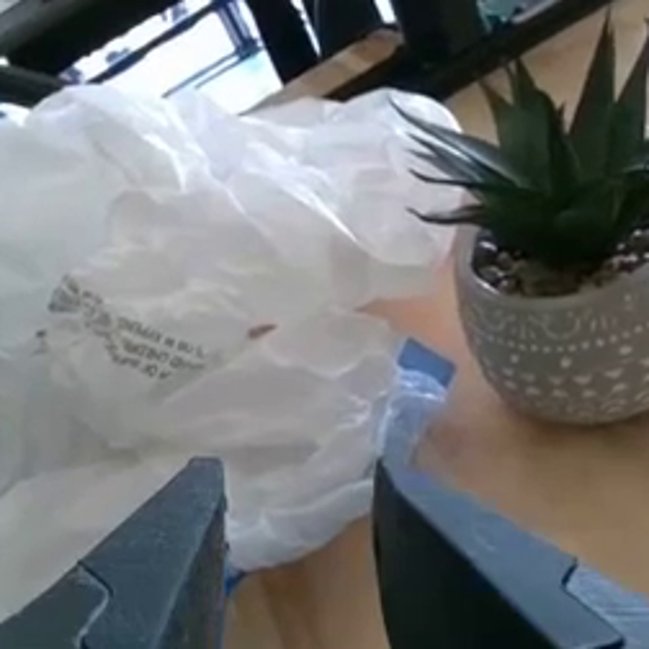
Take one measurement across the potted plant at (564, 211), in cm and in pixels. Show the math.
Physical size ≈ 11.7 cm
Edges: (537, 412), (582, 86)
Size in pixels = √((582 - 537)² + (412 - 86)²) = 329 px
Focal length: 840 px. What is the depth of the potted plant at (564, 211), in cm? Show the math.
Depth = focal length × physical size / size in pixels = 840 × 11.7 / 329 = 29.9 cm
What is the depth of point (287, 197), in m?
0.365
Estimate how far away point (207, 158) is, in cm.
38.5
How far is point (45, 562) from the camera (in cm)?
33.8
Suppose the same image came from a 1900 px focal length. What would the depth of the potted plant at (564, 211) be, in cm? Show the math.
Depth = focal length × physical size / size in pixels = 1900 × 11.7 / 329 = 67.6 cm
